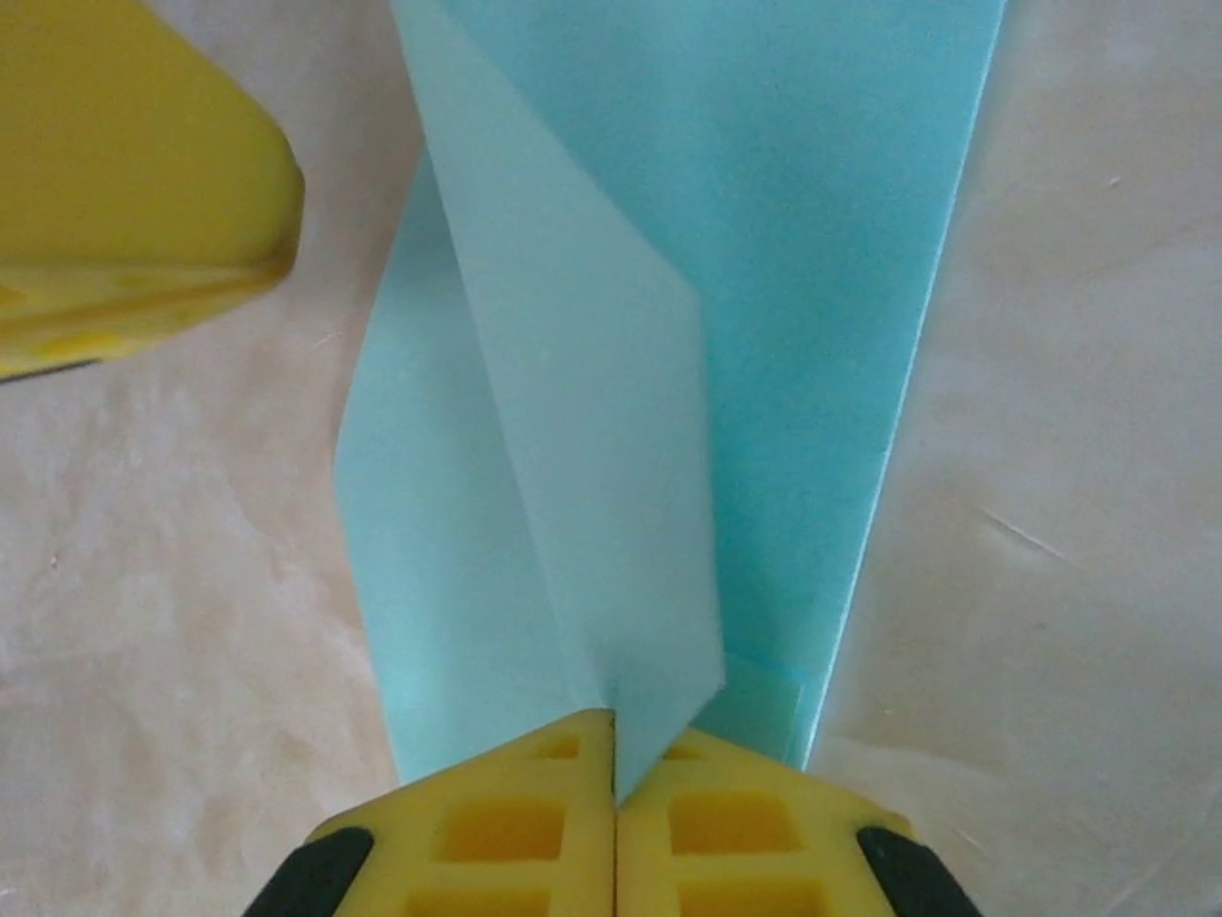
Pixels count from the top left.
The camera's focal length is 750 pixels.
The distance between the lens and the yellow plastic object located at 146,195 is 0.065 m.
